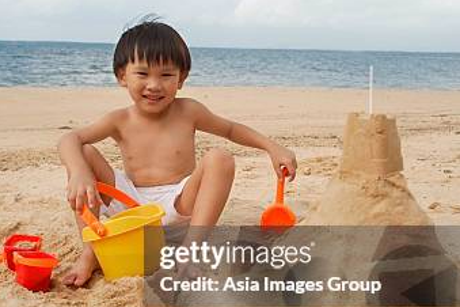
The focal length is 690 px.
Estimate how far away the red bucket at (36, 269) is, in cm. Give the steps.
Edges: (13, 262), (58, 262)
Physical size ≈ 16.9 cm
Size in the image = 58 − 13 = 45 px
Depth = focal length × physical size / size in the image = 690 × 16.9 / 45 = 259.1 cm
